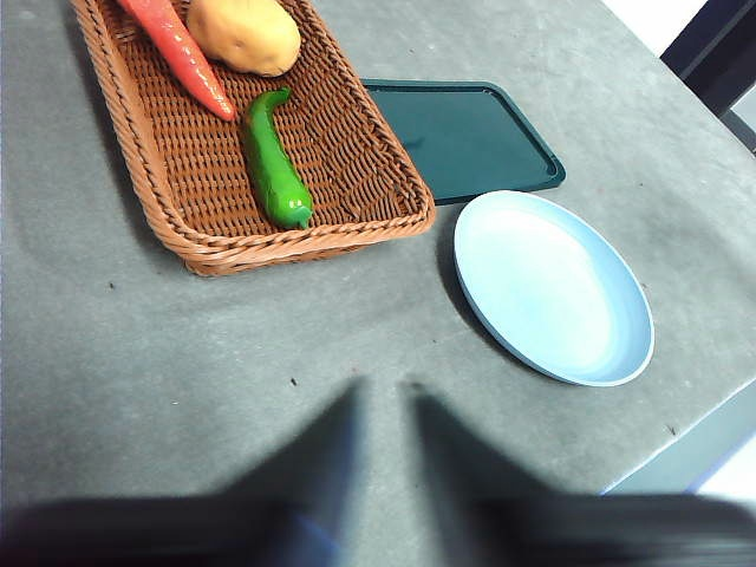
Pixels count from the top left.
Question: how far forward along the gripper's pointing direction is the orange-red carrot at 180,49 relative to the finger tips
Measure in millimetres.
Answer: around 305 millimetres

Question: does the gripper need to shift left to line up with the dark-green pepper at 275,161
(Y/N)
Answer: Y

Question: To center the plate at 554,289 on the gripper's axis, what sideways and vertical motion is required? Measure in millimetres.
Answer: 151 millimetres right and 102 millimetres down

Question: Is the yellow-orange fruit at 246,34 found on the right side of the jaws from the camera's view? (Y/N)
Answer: N

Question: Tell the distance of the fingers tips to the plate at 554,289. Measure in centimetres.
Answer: around 38.2 centimetres

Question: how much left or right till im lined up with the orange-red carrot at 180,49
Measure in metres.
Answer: 0.148 metres left

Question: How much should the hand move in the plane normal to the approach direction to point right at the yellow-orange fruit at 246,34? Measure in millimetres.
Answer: 109 millimetres left and 107 millimetres up

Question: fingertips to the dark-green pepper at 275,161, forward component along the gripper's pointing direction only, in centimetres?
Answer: around 26.2 centimetres

